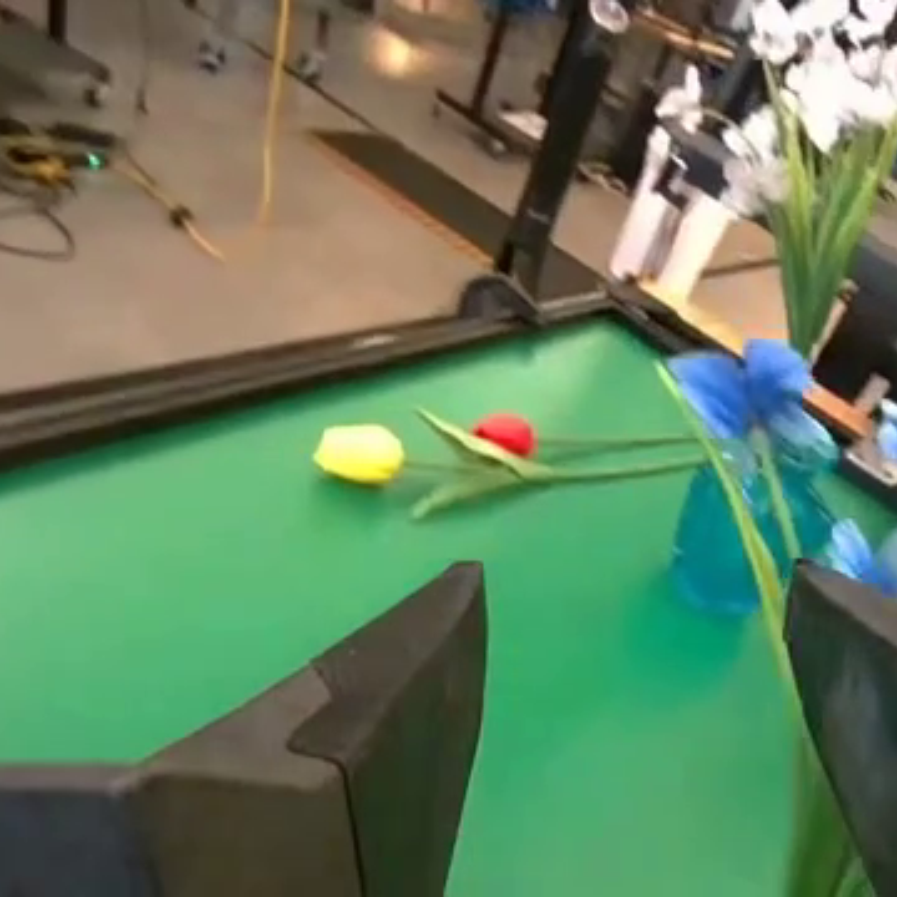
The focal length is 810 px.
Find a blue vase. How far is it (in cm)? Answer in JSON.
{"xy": [716, 581], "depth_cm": 50.0}
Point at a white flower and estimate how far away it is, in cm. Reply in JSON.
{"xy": [776, 41], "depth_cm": 39.4}
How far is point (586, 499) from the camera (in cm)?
56.7
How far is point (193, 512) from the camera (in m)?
0.42
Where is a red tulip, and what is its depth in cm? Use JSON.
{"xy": [504, 432], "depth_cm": 55.4}
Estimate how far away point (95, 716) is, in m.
0.32
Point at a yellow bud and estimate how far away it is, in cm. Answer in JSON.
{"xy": [360, 449], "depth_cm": 47.6}
